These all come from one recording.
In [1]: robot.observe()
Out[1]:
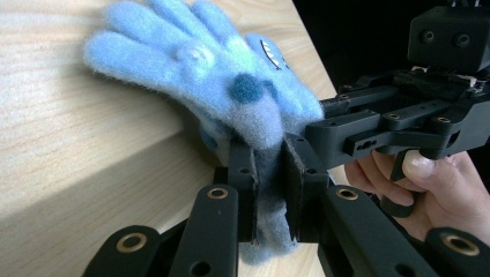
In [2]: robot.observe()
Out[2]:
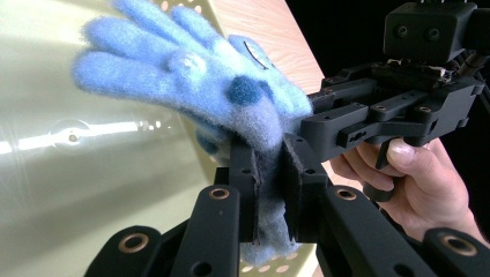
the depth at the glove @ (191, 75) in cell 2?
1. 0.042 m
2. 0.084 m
2
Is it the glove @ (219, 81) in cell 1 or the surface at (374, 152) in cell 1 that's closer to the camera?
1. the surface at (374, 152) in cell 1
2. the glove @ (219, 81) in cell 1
2
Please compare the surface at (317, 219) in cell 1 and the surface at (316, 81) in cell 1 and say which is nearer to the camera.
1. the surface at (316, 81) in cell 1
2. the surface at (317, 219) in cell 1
2
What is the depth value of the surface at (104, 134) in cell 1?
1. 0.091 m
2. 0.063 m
1
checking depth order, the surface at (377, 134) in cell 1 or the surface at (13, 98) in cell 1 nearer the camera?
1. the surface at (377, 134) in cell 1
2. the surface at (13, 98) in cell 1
2
